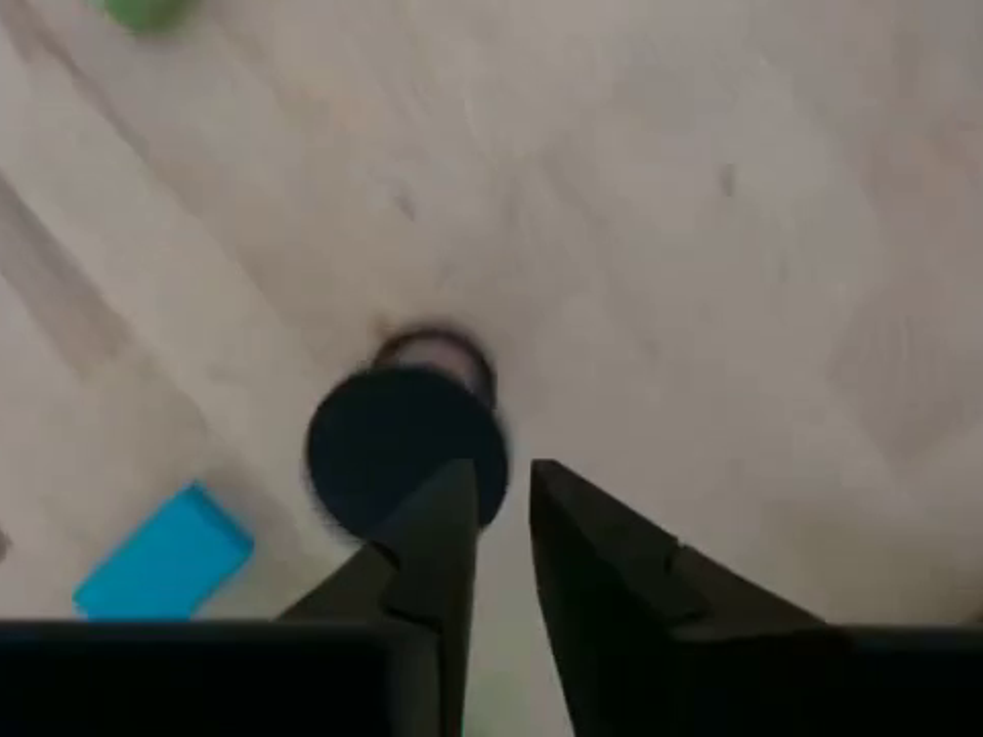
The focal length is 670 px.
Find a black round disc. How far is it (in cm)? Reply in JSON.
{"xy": [398, 422], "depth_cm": 15.1}
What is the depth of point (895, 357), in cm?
24.1
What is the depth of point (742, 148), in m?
0.232
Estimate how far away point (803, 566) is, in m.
0.255
